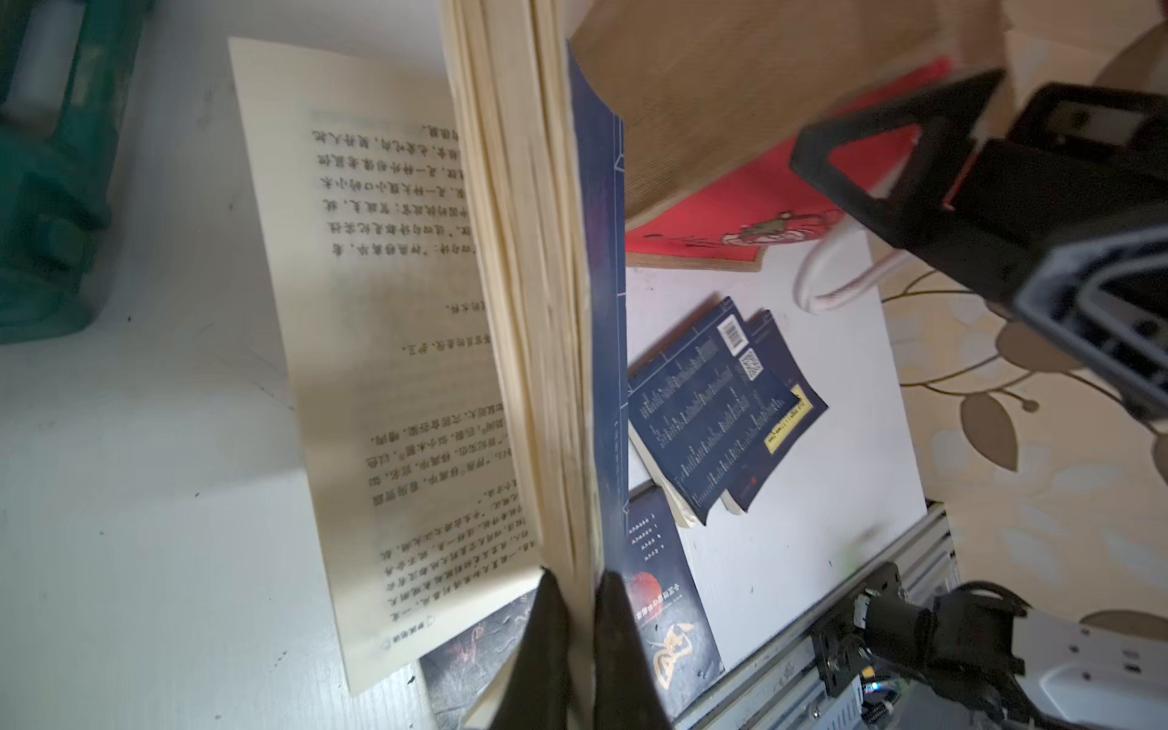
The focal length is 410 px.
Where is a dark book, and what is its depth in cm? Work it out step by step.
Pixel: (707, 401)
Endpoints: (664, 351), (755, 486)
Apparent span = √((755 - 664)² + (486 - 351)²) = 163 px
Real span ≈ 16.0 cm
Depth = focal length × real span / apparent span = 410 × 16.0 / 163 = 40.2 cm
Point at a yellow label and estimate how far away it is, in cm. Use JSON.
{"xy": [785, 427], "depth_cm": 43.4}
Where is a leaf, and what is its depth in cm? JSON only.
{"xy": [987, 424], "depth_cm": 60.6}
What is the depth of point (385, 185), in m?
0.116
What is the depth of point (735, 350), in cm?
41.4
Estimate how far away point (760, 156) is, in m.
0.236
